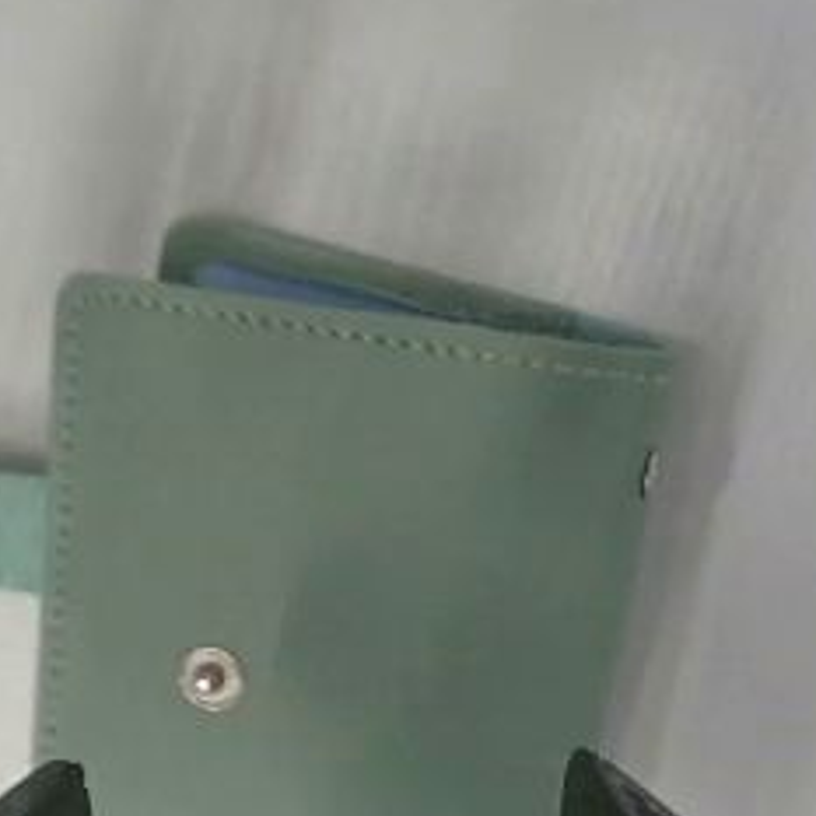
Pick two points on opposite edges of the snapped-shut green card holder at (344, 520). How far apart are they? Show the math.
Physical span ~ 7.9 cm
Opposite edges: (44, 587), (602, 706)
Span in pixels = sqrt((602 - 44)**2 + (706 - 587)**2) = 571 px
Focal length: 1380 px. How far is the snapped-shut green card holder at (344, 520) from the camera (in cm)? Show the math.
Distance = focal length * physical span / span in pixels = 1380 * 7.9 / 571 = 19.1 cm
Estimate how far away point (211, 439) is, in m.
0.180
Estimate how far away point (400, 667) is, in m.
0.184
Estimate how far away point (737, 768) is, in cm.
18.6
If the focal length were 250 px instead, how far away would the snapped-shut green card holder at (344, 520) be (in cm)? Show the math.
Distance = focal length * physical span / span in pixels = 250 * 7.9 / 571 = 3.5 cm
